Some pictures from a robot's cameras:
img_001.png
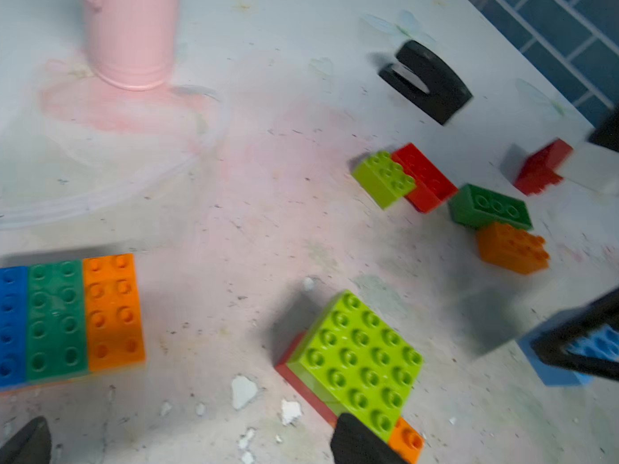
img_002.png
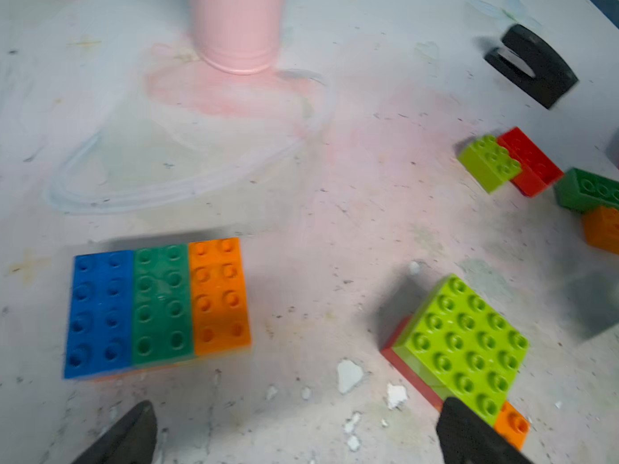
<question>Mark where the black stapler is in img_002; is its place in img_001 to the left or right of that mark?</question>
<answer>Left.</answer>
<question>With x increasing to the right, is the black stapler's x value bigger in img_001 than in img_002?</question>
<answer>No.</answer>
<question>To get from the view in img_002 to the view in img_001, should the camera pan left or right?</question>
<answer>Right.</answer>
